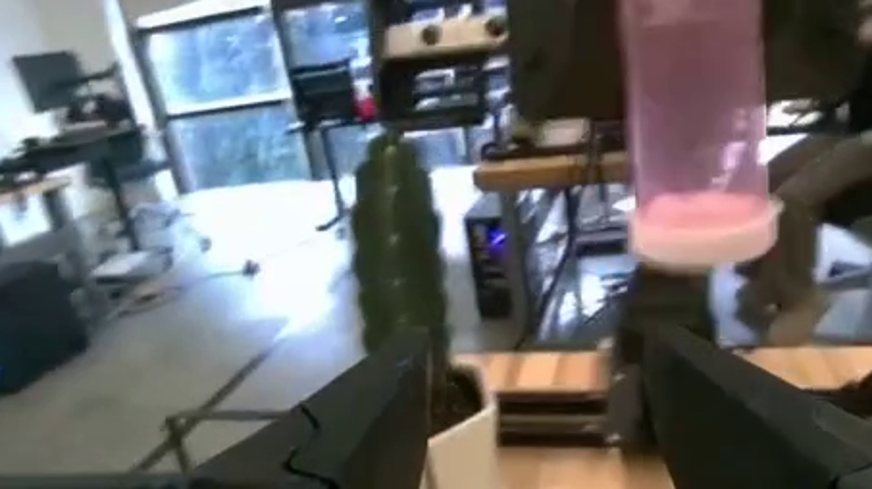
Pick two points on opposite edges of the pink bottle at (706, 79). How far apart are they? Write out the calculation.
True size ≈ 2.2 cm
Edge pixels: (625, 84), (764, 76)
Size in the image = √((764 − 625)² + (84 − 76)²) = 139 px
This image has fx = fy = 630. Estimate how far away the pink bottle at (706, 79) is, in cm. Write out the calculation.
Distance from the camera = focal length × true size / size in the image = 630 × 2.2 / 139 = 10.0 cm
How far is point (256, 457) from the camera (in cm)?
6.2
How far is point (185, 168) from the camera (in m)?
5.107
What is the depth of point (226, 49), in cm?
470.9
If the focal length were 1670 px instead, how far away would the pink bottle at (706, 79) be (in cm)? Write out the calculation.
Distance from the camera = focal length × true size / size in the image = 1670 × 2.2 / 139 = 26.4 cm
